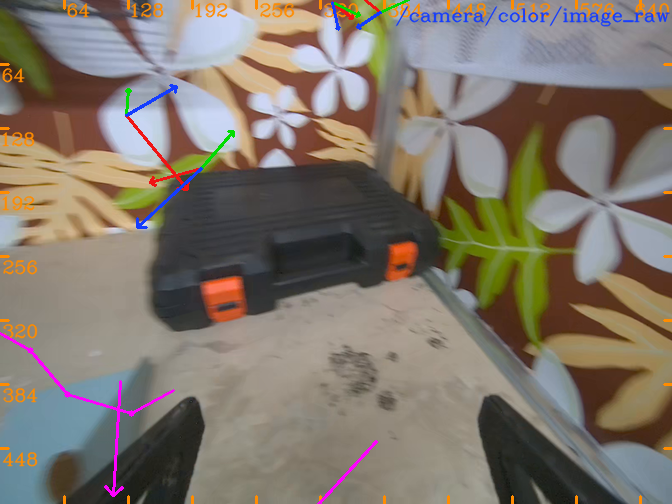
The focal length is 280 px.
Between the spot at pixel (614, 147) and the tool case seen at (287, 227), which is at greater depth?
tool case seen at (287, 227)
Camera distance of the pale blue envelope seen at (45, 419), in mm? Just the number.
251
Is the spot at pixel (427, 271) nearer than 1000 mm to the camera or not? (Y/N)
Y.
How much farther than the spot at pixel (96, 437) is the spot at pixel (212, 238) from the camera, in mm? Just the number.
138
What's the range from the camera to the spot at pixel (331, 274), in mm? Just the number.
352
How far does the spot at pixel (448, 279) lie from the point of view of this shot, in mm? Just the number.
494
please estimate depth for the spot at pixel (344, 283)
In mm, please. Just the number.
409
